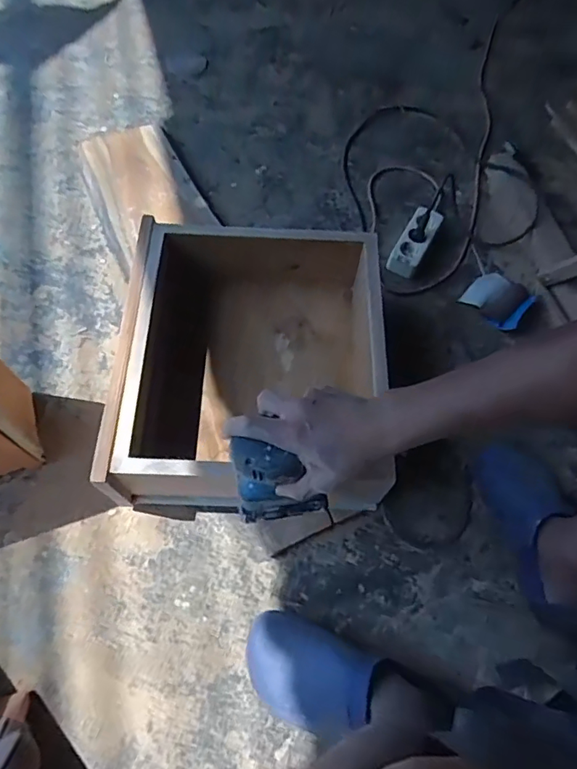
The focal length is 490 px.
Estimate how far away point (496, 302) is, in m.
0.881
